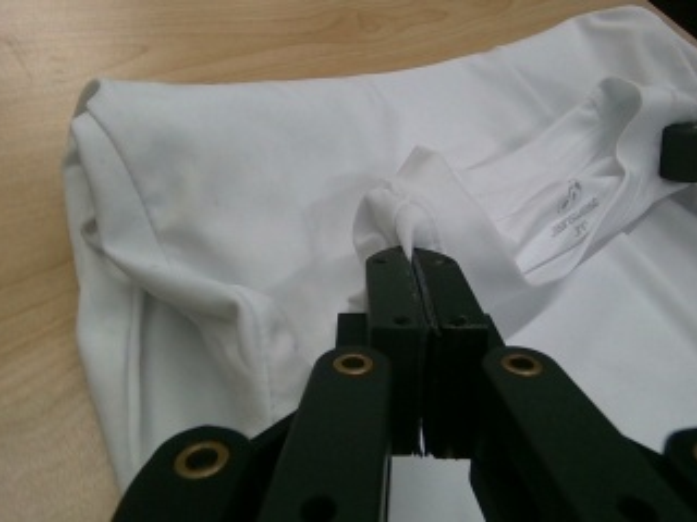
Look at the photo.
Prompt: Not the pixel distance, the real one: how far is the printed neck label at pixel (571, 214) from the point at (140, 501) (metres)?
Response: 0.16 m

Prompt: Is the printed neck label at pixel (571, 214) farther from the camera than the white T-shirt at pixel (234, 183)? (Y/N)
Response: Y

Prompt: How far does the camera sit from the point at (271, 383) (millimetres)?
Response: 94 mm

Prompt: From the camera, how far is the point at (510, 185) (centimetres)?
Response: 17 cm

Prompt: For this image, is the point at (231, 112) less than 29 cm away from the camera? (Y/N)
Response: Y

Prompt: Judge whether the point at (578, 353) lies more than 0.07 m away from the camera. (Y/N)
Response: Y

